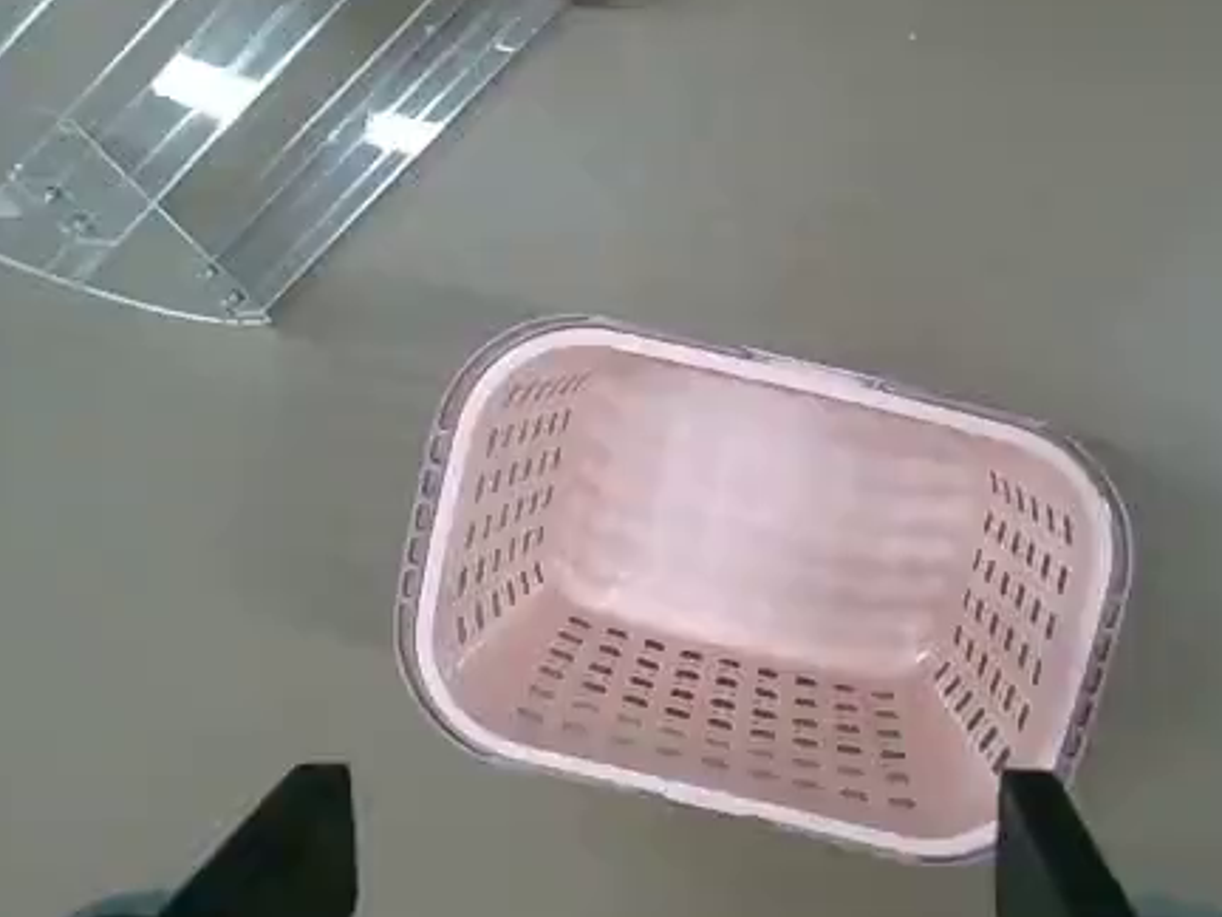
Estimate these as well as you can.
Tell me the distance from the camera to the pink basket at <796, 595>.
1. 91.3 cm
2. 44.5 cm
3. 63.7 cm
4. 130.9 cm
-> 3.
Width across the pink basket at <796, 595>, please.
1. 31.6 cm
2. 20.0 cm
-> 2.
How big is the pink basket at <796, 595> along its longest side?
1. 47.6 cm
2. 29.7 cm
-> 2.
